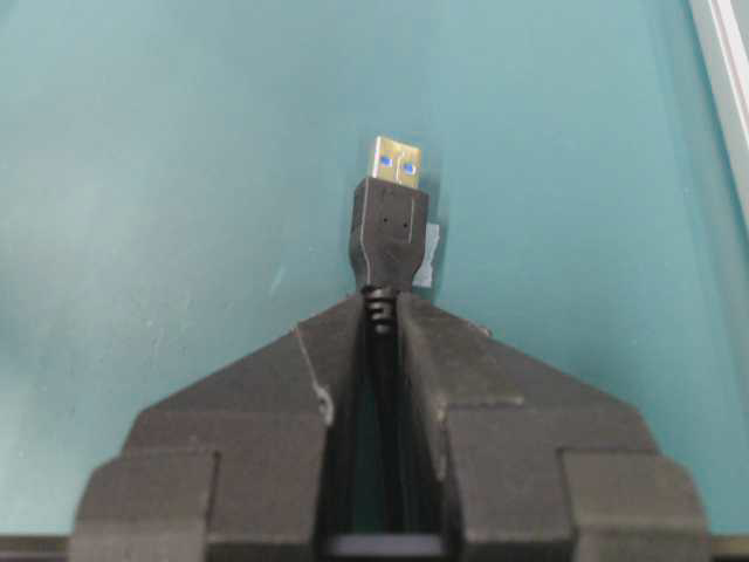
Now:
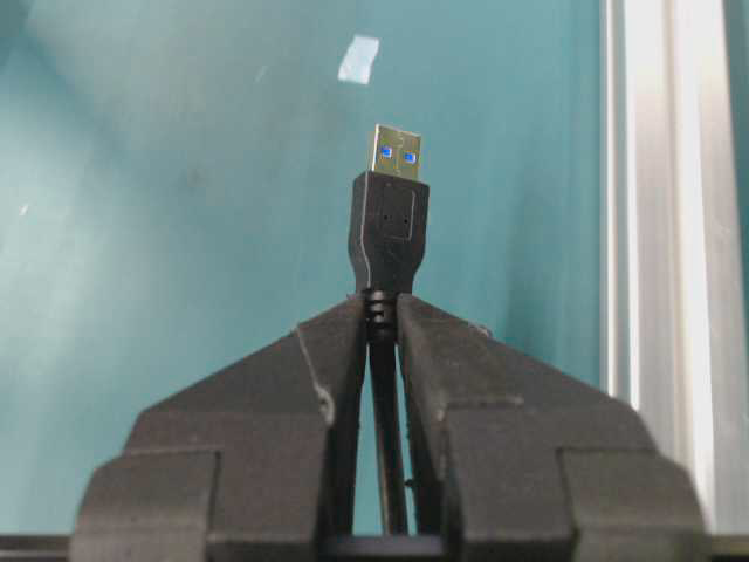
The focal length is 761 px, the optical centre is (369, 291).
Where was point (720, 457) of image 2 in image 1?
out of view
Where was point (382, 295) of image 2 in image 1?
moved
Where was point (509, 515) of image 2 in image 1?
on the gripper
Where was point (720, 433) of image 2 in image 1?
out of view
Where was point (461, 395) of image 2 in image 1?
on the gripper
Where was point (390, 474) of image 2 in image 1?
moved
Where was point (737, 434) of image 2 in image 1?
out of view
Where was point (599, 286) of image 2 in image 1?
out of view
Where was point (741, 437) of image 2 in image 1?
out of view
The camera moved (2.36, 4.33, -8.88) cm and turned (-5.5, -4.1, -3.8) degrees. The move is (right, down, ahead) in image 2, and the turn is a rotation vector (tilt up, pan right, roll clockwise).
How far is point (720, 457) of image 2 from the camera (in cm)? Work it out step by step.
Same point in image 1: out of view, so can't triangulate
Estimated depth ≈ 18.1 cm
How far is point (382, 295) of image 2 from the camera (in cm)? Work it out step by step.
Same point in image 1: it moved, so can't triangulate
Estimated depth ≈ 15.8 cm
